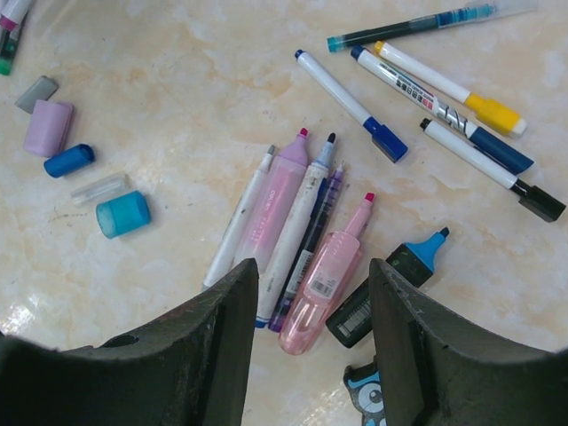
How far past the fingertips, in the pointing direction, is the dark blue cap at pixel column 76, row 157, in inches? The approach-axis offset between the TCP and the dark blue cap at pixel column 76, row 157 is 5.1 inches.
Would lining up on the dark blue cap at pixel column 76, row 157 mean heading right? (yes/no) no
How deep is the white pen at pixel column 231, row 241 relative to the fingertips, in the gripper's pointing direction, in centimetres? In the pointing direction, the distance still to close between the jaws and the white pen at pixel column 231, row 241 is 7.4 centimetres.
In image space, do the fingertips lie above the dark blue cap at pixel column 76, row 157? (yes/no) No.
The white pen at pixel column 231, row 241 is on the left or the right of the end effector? To grasp the white pen at pixel column 231, row 241, the jaws have to slide left.
